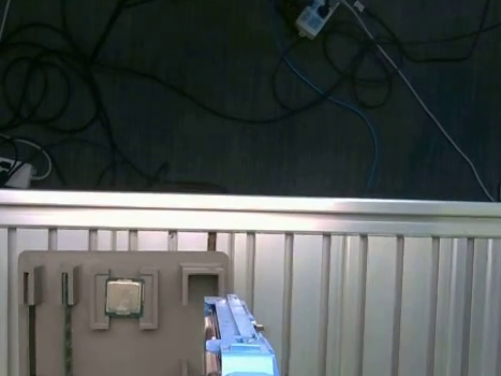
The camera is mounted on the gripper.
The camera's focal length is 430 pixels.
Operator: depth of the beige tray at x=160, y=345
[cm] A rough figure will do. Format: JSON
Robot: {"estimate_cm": 42}
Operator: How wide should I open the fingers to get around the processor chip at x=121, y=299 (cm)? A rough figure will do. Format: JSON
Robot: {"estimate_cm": 4}
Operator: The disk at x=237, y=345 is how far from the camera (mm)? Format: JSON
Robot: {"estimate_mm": 151}
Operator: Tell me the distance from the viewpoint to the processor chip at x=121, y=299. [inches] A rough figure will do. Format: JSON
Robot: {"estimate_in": 16}
